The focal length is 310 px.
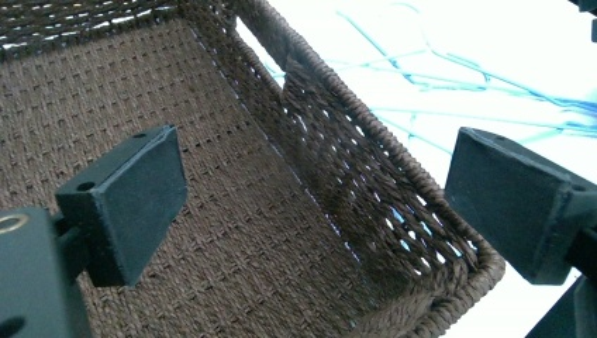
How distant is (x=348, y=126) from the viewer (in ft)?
0.516

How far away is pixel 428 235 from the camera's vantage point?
0.449 ft

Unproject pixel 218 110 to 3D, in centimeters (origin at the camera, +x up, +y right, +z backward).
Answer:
(5.4, -7.4, -28.3)

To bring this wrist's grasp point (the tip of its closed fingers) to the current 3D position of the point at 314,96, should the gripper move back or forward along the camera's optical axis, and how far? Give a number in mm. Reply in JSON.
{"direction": "forward", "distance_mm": 67}

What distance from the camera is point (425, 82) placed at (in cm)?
34.0

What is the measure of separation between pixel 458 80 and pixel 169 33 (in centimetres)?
32.7

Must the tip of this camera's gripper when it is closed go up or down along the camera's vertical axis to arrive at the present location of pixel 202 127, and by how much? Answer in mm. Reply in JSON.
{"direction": "up", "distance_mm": 33}

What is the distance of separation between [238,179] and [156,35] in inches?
7.86

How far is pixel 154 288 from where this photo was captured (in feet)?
0.656

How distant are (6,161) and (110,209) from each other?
0.253m

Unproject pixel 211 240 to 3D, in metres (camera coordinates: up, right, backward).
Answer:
(-0.051, -0.063, -0.221)

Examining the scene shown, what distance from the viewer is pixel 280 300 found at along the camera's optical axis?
0.671ft

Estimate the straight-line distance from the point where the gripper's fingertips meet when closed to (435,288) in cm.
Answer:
7.6

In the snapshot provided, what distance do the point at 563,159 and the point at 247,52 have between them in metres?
0.325

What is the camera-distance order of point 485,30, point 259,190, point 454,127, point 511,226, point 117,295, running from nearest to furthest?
point 511,226 < point 117,295 < point 259,190 < point 454,127 < point 485,30

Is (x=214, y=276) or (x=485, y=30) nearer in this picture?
(x=214, y=276)

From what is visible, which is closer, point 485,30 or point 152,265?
point 152,265

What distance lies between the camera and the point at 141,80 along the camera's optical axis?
292 mm

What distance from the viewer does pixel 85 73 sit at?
0.289 metres

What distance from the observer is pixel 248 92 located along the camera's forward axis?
0.270 metres

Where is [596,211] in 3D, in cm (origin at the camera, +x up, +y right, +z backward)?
(-0.8, 5.9, -6.0)

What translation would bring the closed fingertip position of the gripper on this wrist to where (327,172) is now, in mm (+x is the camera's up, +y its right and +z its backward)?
(-7, 14, -95)

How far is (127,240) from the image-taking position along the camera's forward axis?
6.9cm

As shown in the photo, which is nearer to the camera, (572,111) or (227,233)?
(227,233)

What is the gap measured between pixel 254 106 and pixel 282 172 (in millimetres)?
66

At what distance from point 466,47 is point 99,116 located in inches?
16.47

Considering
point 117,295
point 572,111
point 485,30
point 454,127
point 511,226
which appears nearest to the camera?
point 511,226
